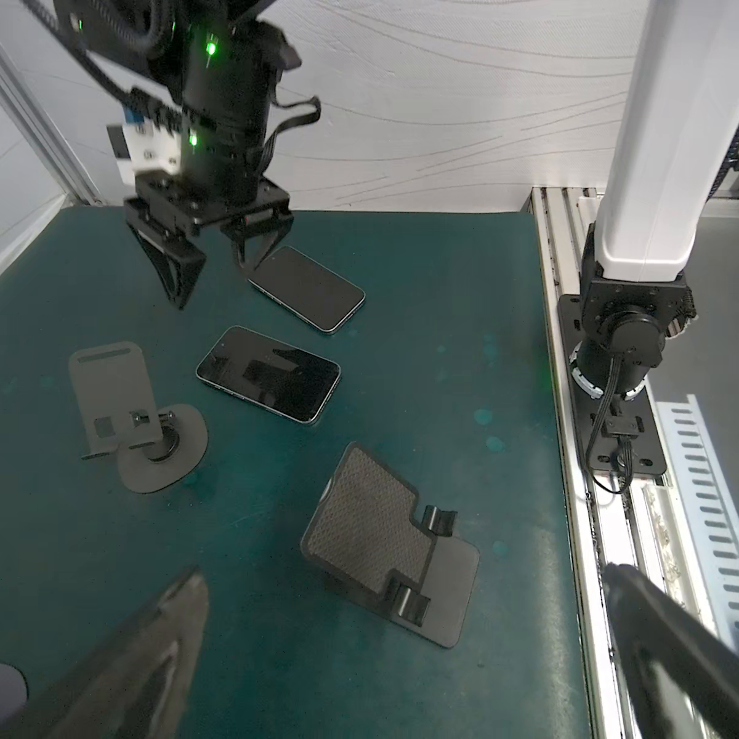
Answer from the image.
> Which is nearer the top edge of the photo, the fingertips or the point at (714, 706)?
The fingertips are nearer the top of the photo than the point at (714, 706).
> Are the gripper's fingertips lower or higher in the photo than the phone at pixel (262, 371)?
In the photo, the gripper's fingertips appear lower than the phone at pixel (262, 371).
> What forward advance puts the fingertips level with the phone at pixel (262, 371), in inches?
12.7 in from the fingertips.
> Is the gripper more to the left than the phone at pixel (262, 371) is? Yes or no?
no
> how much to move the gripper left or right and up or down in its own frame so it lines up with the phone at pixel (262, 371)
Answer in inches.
It's 6.0 in to the left and 4.9 in down in the gripper's frame.
